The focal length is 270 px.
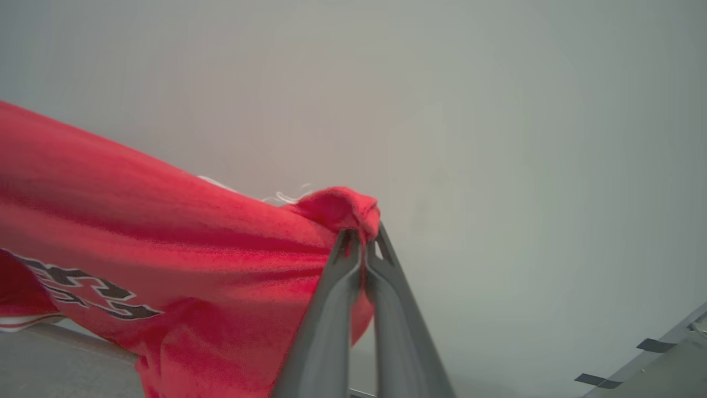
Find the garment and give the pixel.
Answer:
[166, 244]

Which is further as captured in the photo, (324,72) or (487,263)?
(487,263)

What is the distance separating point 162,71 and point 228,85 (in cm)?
6.7

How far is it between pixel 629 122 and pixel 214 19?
1.125 ft

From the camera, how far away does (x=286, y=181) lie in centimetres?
27.8

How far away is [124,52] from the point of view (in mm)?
242

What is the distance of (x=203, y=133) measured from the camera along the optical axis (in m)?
0.268

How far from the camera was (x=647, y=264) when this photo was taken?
257 mm

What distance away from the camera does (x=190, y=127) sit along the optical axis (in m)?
0.268

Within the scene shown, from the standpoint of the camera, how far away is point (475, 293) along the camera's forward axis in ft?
1.008

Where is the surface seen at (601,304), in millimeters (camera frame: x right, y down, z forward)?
(276, 118, 290)

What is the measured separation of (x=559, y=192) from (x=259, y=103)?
0.281 metres

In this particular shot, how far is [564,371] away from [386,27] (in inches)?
18.48

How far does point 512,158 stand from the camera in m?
0.232

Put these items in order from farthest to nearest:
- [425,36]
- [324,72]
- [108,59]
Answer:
1. [108,59]
2. [324,72]
3. [425,36]

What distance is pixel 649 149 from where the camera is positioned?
20.9cm

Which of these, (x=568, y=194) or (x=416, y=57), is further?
(x=568, y=194)

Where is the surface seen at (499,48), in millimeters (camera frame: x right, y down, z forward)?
(108, -110, 196)
